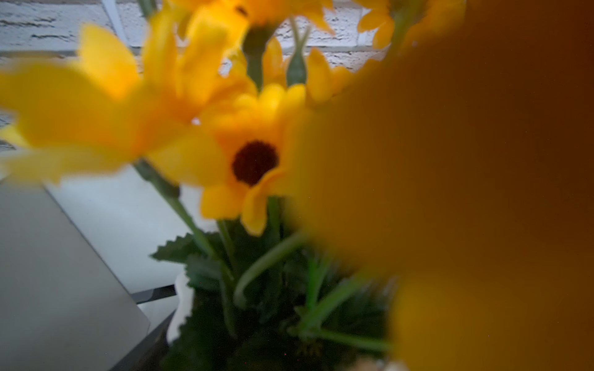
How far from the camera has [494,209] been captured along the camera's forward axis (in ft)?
0.126

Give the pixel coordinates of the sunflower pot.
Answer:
(254, 161)

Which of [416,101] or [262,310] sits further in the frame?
[262,310]

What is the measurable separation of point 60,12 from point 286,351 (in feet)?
1.245

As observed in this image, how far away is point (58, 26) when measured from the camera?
0.233m

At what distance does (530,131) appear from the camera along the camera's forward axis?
0.031 metres

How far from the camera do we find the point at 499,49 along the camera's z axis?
0.098 feet

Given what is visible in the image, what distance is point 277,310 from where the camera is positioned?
0.224 ft

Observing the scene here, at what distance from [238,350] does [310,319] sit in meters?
0.023

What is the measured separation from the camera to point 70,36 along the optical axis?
23.8 centimetres

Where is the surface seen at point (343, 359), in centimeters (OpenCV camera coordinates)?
(1.5, 4.7, 6.1)

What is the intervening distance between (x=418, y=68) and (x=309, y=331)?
71 millimetres

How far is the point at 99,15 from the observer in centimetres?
23.4

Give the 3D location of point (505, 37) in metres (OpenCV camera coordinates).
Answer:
(0.030, -0.020, 0.030)

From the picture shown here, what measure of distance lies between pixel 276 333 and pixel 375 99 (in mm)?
69

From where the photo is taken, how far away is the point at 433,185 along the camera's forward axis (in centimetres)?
4.3

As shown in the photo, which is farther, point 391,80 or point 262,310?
point 262,310
